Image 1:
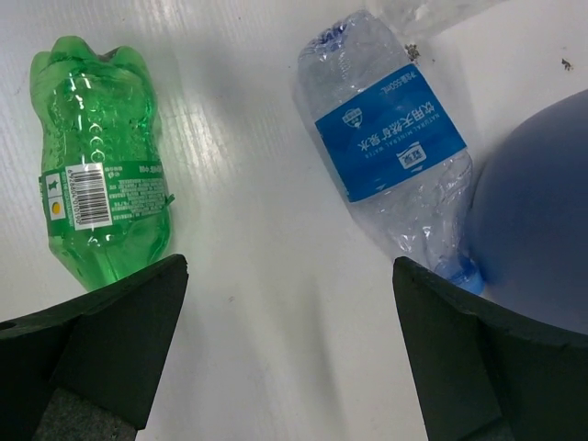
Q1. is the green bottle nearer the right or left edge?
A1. left

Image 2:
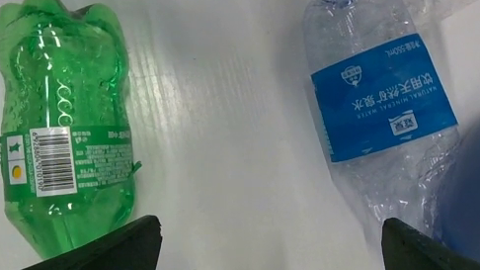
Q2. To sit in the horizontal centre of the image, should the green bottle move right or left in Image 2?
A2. right

